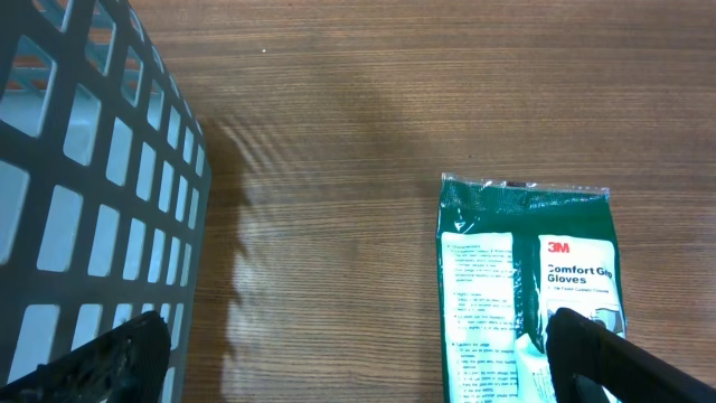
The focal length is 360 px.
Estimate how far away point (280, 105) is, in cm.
31.6
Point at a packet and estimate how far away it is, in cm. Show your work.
Location: (528, 251)
Edge pixels: (439, 288), (620, 288)
Size in the image = 620 - 439 = 181 px
Actual size ≈ 13.1 cm
Distance = focal length * actual size / size in the image = 360 * 13.1 / 181 = 26.1 cm
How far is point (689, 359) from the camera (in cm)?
25.8
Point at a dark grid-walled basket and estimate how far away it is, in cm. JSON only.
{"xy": [105, 172], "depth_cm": 14.3}
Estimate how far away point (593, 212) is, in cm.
28.4
